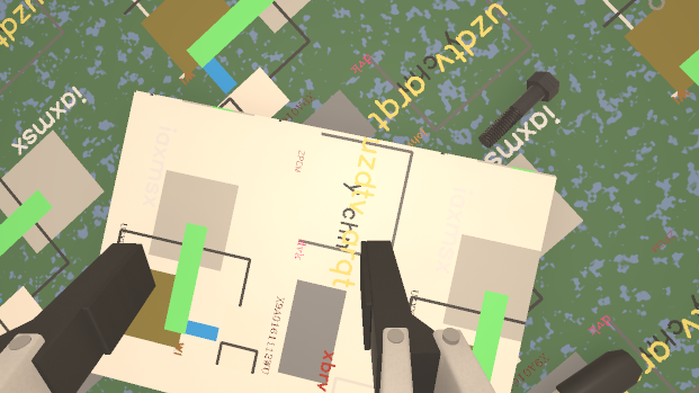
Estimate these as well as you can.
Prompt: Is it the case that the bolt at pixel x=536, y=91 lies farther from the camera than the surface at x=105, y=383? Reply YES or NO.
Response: NO

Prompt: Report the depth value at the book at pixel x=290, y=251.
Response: 17.1 cm.

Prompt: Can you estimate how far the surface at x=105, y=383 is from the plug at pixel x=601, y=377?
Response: 24.5 cm or so.

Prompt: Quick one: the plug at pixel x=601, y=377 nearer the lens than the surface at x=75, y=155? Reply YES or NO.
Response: YES

